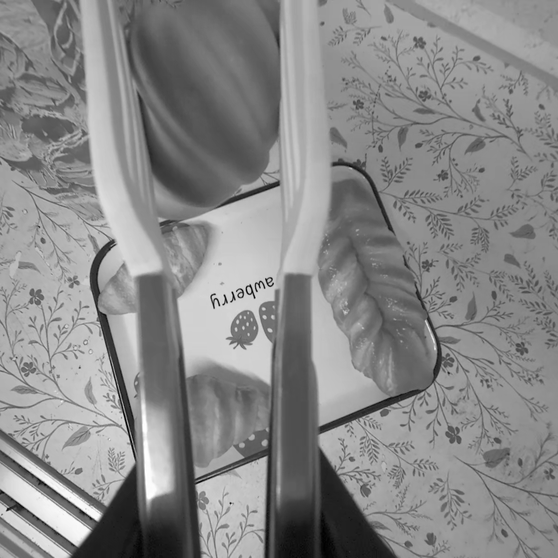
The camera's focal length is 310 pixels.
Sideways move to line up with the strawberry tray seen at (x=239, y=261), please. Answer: The lateral offset of the strawberry tray seen at (x=239, y=261) from the gripper fingertips is 11 millimetres right.
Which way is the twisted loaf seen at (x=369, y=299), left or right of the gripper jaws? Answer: In this image, the twisted loaf seen at (x=369, y=299) sits on the gripper's right.
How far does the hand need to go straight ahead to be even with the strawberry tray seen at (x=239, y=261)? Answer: Looking down the gripper's axis, the fingertips are behind the strawberry tray seen at (x=239, y=261) by 279 millimetres.
